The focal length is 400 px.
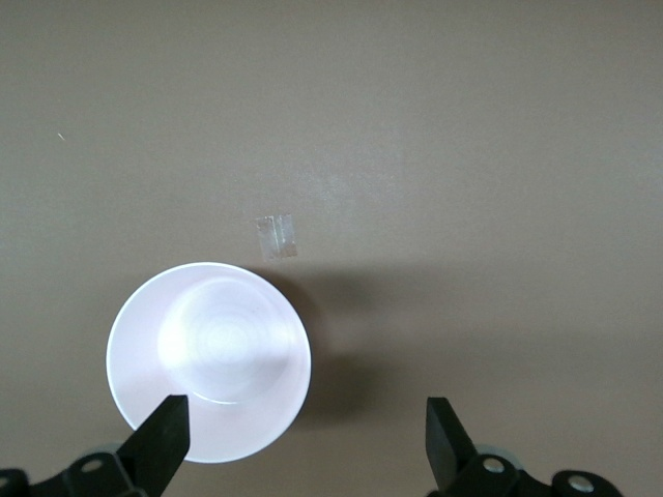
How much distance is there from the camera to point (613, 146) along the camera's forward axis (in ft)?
0.901

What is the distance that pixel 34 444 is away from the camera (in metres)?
0.278

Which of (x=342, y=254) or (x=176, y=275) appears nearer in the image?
(x=176, y=275)

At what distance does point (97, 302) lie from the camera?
0.275 metres

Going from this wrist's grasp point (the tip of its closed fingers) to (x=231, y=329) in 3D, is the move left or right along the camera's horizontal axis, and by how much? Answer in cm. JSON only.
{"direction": "left", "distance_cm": 6.1}

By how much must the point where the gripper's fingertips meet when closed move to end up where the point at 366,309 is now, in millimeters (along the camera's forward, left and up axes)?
(113, -32, 24)

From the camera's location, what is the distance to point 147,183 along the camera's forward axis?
10.72 inches

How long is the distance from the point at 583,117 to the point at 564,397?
0.641 ft

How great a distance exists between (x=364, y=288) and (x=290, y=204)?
0.076m

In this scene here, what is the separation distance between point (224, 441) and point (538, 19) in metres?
0.347

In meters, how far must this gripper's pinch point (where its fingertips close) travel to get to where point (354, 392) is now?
0.123

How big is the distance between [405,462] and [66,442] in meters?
0.238

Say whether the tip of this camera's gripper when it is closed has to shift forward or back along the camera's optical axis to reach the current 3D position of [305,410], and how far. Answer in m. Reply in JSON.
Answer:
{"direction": "forward", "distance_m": 0.116}

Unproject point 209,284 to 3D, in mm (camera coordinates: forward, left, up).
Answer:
(270, 84, -21)

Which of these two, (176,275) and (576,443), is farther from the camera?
(576,443)

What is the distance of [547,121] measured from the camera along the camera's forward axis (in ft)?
0.897

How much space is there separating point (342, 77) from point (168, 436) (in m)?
0.236

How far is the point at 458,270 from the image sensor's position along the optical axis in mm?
277

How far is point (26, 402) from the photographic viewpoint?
0.277m

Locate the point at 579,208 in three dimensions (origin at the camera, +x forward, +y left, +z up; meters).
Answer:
(0.276, -0.170, 0.031)

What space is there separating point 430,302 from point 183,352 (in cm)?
17.3

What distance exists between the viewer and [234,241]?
275mm

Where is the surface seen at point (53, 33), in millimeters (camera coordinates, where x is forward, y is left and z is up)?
(268, 189, 147)

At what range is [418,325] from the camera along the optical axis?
10.94 inches
